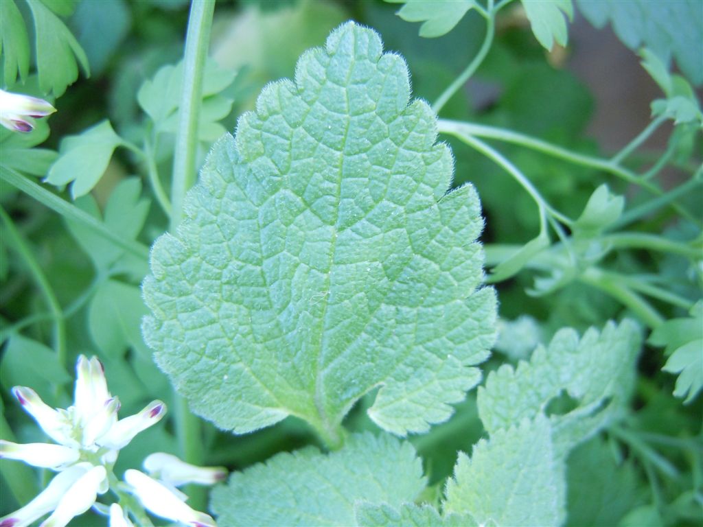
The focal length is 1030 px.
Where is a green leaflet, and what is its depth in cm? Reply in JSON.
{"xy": [325, 258], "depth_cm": 11.7}
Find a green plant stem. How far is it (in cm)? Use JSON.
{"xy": [543, 148], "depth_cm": 14.5}
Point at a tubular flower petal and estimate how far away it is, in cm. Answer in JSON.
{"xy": [181, 471], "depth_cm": 12.1}
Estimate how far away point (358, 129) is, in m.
0.114
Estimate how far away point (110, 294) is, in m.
0.140
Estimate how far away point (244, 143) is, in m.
0.113
